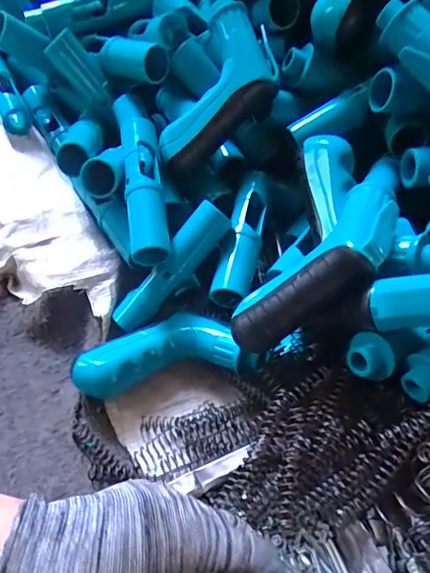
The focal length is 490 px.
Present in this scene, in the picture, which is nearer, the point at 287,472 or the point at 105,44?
the point at 287,472

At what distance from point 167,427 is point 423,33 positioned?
32.9 cm

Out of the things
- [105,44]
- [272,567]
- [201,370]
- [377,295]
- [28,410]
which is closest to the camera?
[272,567]

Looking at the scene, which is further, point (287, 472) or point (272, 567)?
point (287, 472)

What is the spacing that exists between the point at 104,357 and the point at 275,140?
0.246 metres

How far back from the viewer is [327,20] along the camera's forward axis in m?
0.414

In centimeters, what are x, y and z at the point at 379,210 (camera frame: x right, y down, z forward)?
(10.1, -4.5, 31.9)

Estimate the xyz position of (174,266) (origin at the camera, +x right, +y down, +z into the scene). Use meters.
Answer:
(-0.032, -0.014, 0.383)

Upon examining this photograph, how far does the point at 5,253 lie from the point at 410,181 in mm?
333

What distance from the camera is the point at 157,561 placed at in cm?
20.2

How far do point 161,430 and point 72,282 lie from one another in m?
0.142

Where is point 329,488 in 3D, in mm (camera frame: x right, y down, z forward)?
(72, 128, 301)

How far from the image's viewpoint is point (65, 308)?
38.8cm

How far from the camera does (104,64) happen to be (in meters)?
0.457

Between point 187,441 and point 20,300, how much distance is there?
19.2cm

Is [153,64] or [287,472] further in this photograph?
[153,64]

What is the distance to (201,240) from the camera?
384 millimetres

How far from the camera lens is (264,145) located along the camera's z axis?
17.75 inches

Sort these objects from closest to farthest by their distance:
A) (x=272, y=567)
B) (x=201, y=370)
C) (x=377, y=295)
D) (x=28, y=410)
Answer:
(x=272, y=567) → (x=377, y=295) → (x=28, y=410) → (x=201, y=370)

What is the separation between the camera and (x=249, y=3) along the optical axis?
462 millimetres

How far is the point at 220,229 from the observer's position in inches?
15.40

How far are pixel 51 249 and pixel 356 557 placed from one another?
0.322 meters

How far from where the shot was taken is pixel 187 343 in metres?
0.378
